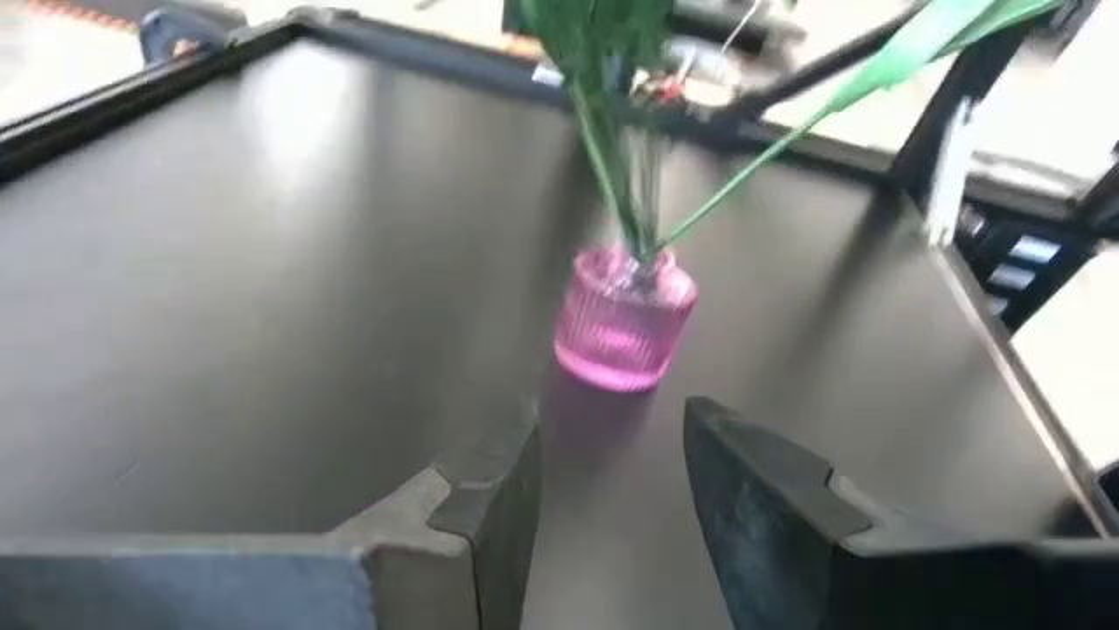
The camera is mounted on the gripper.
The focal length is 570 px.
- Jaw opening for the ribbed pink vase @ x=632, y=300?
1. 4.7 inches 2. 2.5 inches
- 2
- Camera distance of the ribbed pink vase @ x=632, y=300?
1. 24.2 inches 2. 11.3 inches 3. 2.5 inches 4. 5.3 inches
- 2
